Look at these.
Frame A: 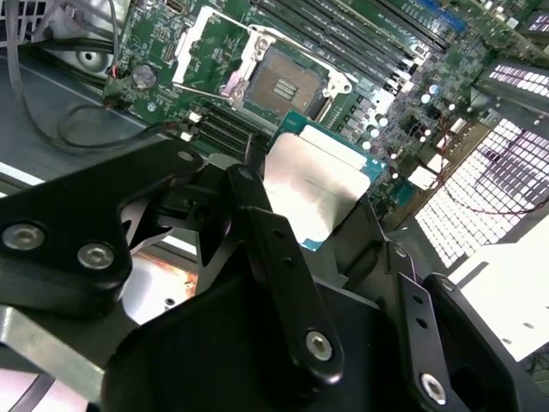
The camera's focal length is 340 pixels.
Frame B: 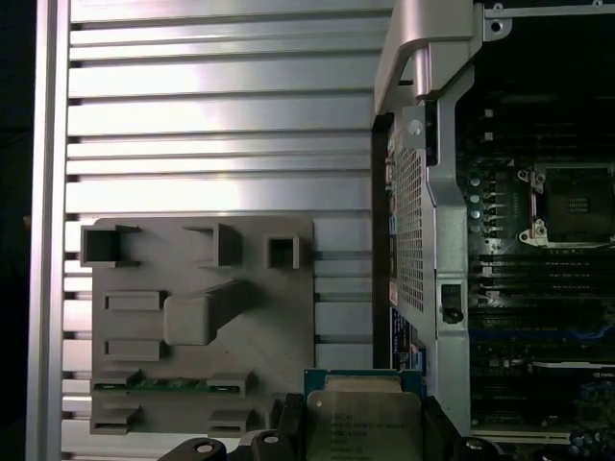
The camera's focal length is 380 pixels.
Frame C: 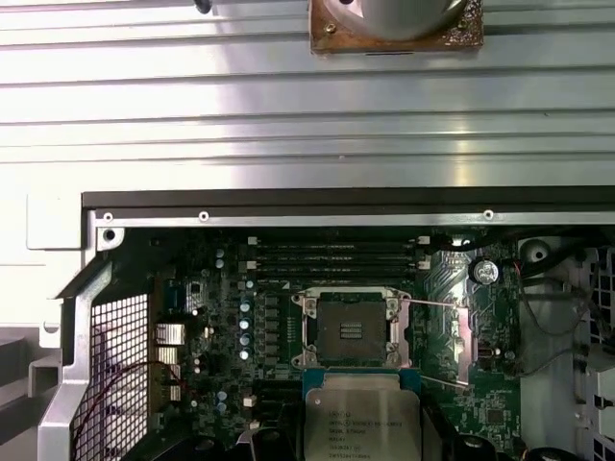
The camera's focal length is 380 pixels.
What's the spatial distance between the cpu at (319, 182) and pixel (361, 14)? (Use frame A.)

7.8 inches

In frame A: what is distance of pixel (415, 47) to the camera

11.1 inches

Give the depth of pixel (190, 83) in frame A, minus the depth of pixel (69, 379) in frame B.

-3.0 inches

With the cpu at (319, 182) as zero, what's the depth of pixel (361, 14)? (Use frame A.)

5.0 inches

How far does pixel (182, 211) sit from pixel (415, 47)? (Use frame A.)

10.5 inches

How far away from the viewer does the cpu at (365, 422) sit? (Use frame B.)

5.0 inches

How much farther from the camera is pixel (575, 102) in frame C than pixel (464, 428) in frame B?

6.1 inches

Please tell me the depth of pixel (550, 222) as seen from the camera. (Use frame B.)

13.0 inches

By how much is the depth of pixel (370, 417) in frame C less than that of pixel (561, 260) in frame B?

7.9 inches

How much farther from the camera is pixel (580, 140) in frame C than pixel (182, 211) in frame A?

9.2 inches

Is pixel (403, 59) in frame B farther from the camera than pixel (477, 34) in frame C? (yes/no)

no

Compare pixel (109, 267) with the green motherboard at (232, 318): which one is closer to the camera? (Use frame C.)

pixel (109, 267)

